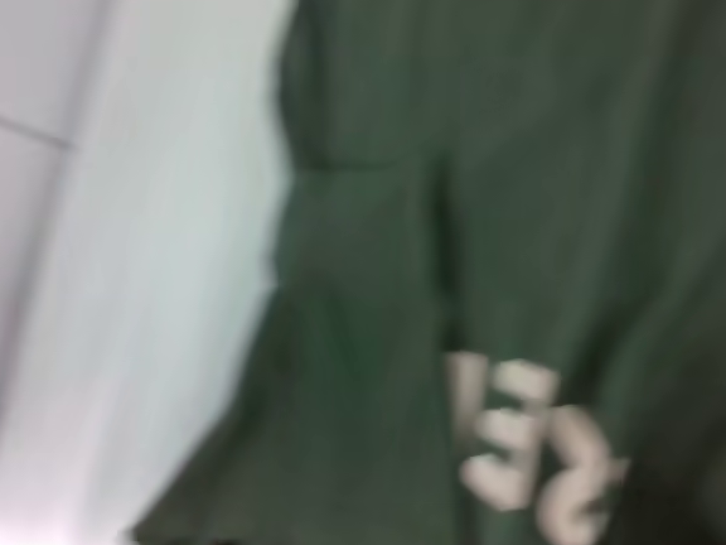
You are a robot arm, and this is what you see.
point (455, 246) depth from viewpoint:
0.328 metres
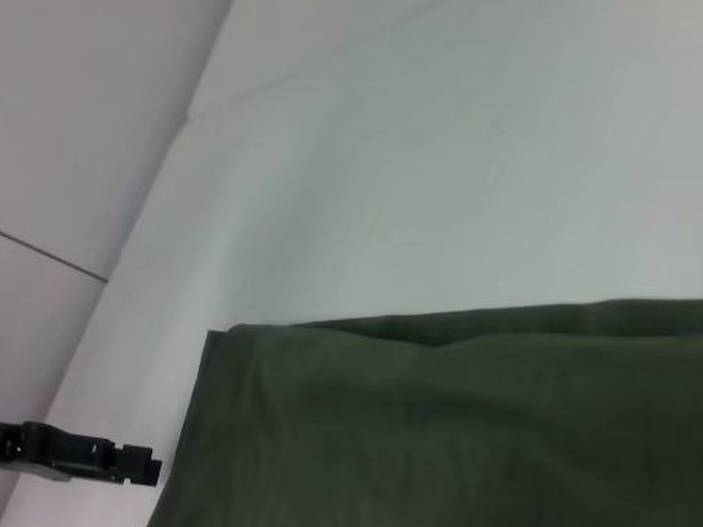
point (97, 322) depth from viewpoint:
0.907 metres
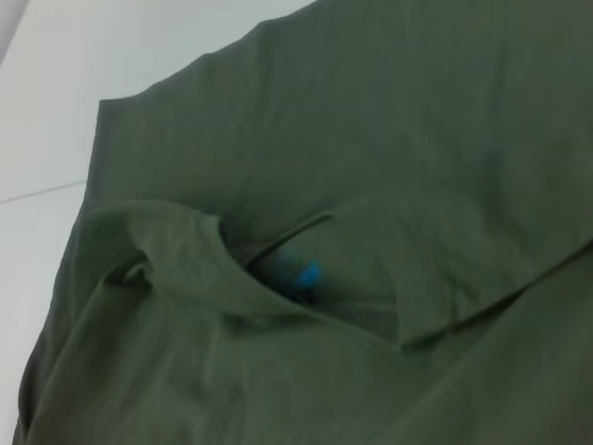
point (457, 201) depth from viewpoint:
0.389 metres
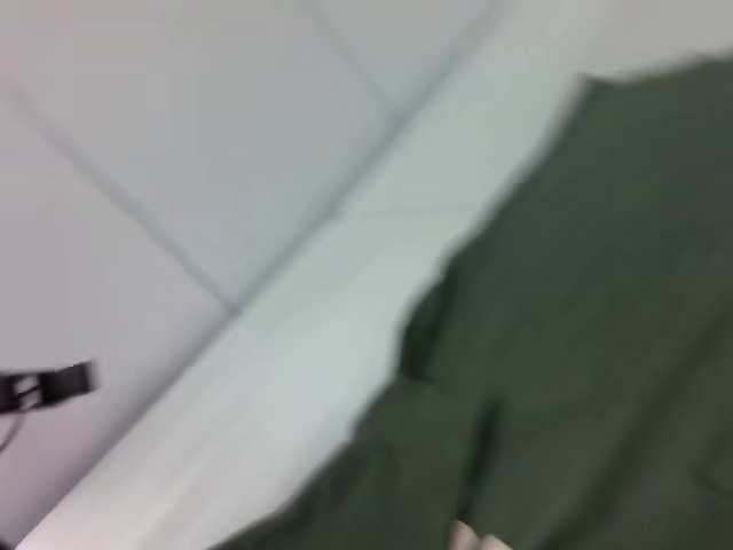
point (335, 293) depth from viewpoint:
0.762 metres
